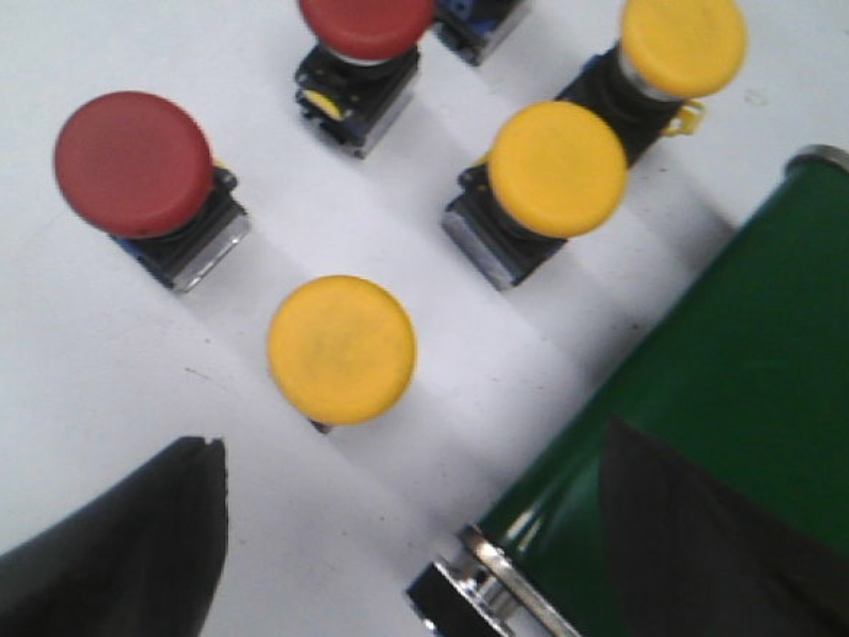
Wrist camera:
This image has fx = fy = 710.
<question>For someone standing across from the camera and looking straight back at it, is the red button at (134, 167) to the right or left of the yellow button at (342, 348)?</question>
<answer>right</answer>
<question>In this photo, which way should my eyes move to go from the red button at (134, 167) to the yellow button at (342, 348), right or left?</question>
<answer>right</answer>
